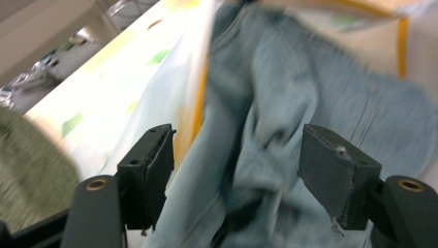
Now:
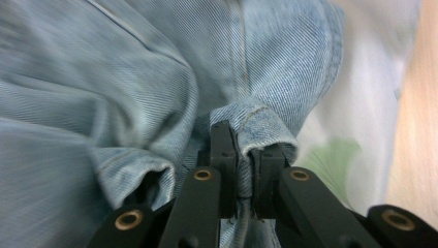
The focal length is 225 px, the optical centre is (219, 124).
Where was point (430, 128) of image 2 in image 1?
out of view
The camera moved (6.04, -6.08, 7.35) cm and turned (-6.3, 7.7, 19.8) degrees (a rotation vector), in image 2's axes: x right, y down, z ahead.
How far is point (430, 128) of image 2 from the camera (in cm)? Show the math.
In image 1: out of view, so can't triangulate
Estimated depth ≈ 13.3 cm
